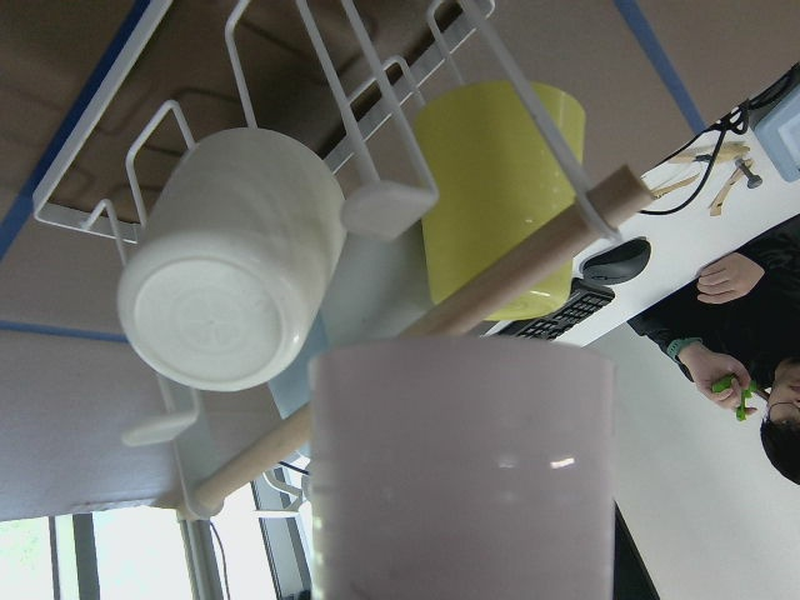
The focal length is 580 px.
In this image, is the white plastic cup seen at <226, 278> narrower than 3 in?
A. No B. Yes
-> B. Yes
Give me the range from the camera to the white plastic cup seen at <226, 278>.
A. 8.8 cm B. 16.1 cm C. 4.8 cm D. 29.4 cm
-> B. 16.1 cm
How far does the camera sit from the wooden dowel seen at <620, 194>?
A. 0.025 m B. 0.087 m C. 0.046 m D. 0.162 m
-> D. 0.162 m
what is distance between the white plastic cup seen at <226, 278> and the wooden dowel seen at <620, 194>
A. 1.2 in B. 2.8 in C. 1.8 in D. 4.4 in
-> D. 4.4 in
